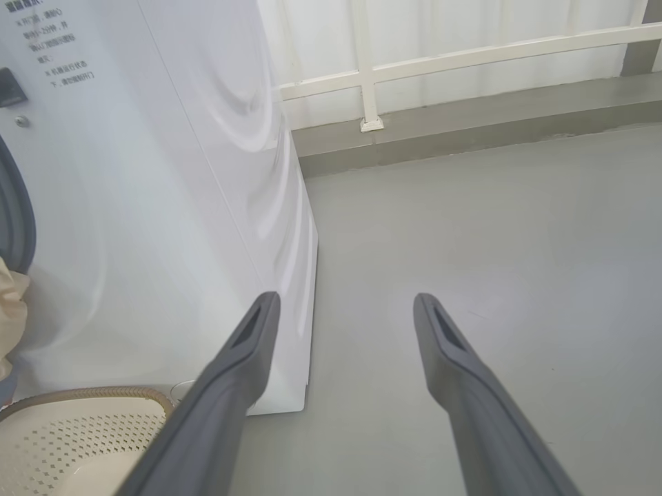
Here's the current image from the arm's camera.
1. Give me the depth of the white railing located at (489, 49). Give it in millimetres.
Its depth is about 811 mm.
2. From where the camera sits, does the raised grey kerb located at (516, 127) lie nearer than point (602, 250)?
nope
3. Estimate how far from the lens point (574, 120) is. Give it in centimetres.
83.0 cm.
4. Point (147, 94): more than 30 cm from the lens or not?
nope
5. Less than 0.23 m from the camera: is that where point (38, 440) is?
nope
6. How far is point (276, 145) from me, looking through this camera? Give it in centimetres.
About 47.8 cm from the camera.
